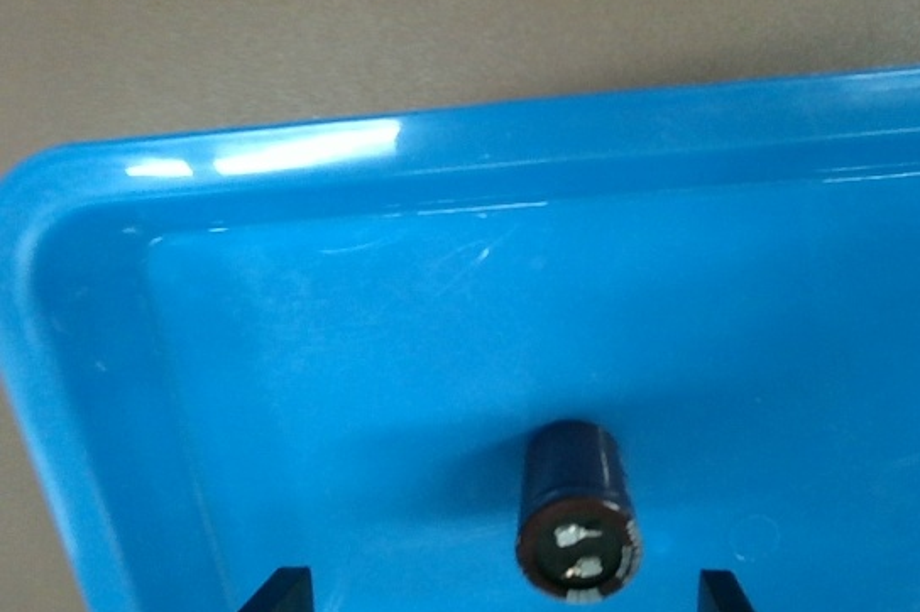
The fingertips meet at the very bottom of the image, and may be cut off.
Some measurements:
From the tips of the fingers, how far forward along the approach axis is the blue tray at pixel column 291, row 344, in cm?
2.9
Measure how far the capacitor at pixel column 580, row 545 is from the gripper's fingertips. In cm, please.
2.8
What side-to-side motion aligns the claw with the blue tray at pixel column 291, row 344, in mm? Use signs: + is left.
63
